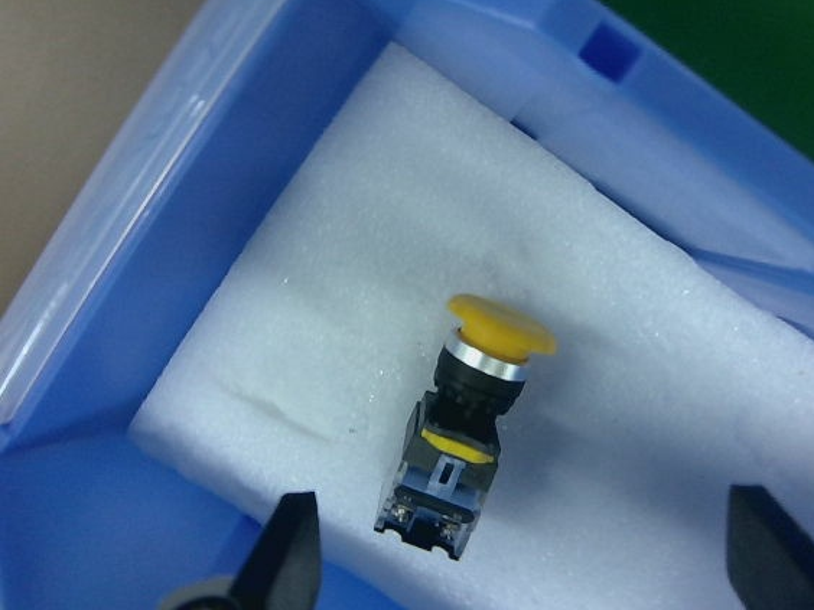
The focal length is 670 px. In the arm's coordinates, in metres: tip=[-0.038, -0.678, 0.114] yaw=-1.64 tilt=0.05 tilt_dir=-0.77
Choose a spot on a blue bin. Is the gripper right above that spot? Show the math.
Blue bin: pixel (104, 529)
Spot straight below the gripper: (500, 433)
Error right in the image: about -0.122 m
Error up in the image: about -0.023 m
Image right, in the arm's axes = (cos(yaw), sin(yaw)) = (cos(-1.64), sin(-1.64)) = (-0.069, -0.998)
Image up, in the arm's axes = (-sin(yaw), cos(yaw)) = (0.998, -0.069)
Move = error right * image right + error up * image up = -0.122 * (-0.069, -0.998) + (-0.023) * (0.998, -0.069) = (-0.015, 0.123) m
Target = tip + move = (-0.038, -0.678) + (-0.015, 0.123) = (-0.053, -0.555) m
Distance to move = sqrt((-0.015)^2 + 0.123^2) = 0.124 m
Lined up (within 0.02 m)? 0.124 >= 0.02, so no
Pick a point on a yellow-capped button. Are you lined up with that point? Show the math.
Yellow-capped button: pixel (498, 329)
Spot straight below the gripper: (500, 433)
Error right in the image: about 0.001 m
Error up in the image: about 0.033 m
Image right, in the arm's axes = (cos(yaw), sin(yaw)) = (cos(-1.64), sin(-1.64)) = (-0.069, -0.998)
Image up, in the arm's axes = (-sin(yaw), cos(yaw)) = (0.998, -0.069)
Move = error right * image right + error up * image up = 0.001 * (-0.069, -0.998) + 0.033 * (0.998, -0.069) = (0.033, -0.003) m
Target = tip + move = (-0.038, -0.678) + (0.033, -0.003) = (-0.005, -0.681) m
Distance to move = sqrt(0.033^2 + (-0.003)^2) = 0.033 m
Lined up (within 0.02 m)? 0.033 >= 0.02, so no
